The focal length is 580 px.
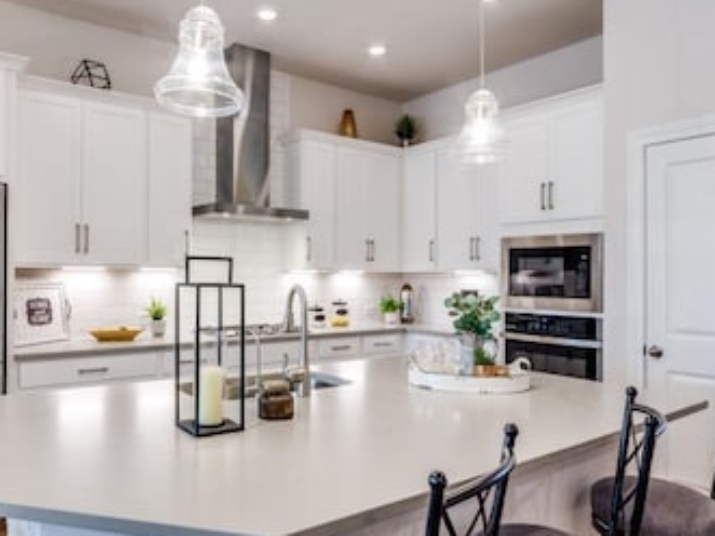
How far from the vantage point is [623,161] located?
3.63m

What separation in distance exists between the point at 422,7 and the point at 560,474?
298 cm

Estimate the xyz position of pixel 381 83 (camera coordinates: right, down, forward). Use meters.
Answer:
(0.17, -1.65, 5.34)

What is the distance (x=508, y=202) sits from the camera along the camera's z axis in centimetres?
444

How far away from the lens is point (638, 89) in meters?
3.57

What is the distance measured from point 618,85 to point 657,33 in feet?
1.00

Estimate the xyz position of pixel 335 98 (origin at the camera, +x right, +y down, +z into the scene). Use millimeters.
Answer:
(-240, -1541, 5348)

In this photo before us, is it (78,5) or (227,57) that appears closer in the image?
(78,5)

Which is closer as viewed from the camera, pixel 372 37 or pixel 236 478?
pixel 236 478

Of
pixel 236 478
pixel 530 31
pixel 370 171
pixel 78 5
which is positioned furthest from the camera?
pixel 370 171

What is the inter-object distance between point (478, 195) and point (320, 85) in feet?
5.65

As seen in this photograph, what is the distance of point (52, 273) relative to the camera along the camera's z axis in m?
3.58

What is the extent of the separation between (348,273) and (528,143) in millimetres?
1860

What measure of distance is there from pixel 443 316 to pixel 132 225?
9.62 feet

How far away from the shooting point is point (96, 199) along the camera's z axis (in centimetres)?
350

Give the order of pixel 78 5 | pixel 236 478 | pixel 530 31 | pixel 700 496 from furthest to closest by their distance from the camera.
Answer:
pixel 530 31 > pixel 78 5 > pixel 700 496 > pixel 236 478

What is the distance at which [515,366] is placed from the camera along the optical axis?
2.52 metres

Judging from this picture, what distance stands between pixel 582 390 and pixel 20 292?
320 cm

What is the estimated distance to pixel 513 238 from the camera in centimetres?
443

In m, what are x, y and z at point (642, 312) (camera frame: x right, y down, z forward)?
(1.54, 0.25, 3.52)

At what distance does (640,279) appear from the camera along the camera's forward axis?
11.6 ft

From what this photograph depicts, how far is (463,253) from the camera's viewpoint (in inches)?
190
